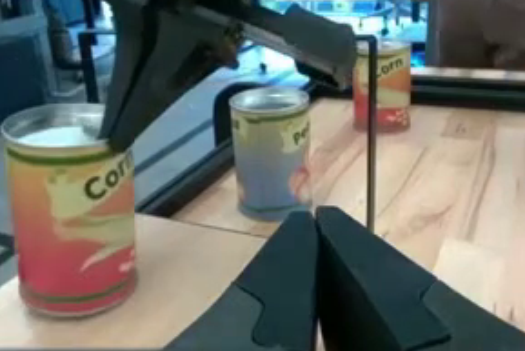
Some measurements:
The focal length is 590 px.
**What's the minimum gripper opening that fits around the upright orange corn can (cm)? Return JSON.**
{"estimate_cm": 6.7}

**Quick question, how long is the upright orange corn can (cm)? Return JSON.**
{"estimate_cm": 12.3}

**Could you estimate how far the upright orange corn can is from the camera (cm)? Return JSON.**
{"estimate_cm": 32.2}

